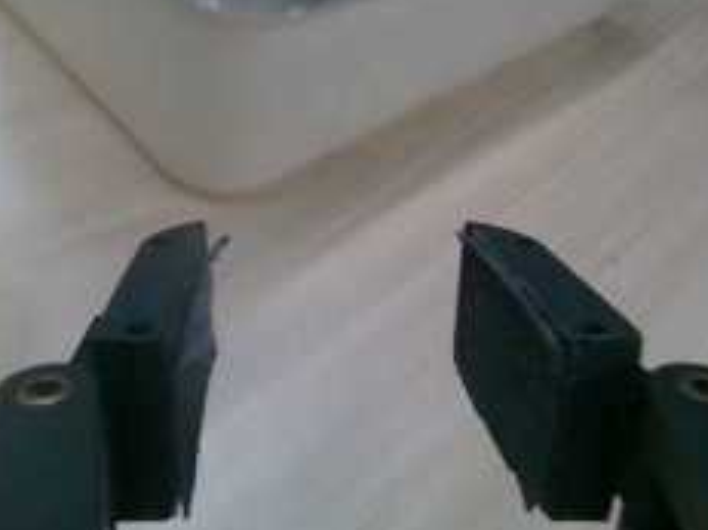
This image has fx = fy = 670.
Which of the spot at <87, 366> and the spot at <623, 1> is at the front, depth-wise? -> spot at <87, 366>
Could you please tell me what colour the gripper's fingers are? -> The gripper's fingers are black.
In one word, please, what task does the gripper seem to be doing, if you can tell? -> Unclear
Determine whether the box at <280, 35> is located at a distance greater than 0.4m from the camera. -> no
Distance of the box at <280, 35> relative to the spot at <87, 366>, in m? No need to be exact. Number only. -> 0.12
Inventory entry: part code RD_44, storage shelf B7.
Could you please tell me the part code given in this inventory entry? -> RD_44
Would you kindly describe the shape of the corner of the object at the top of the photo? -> Its corner is rounded.
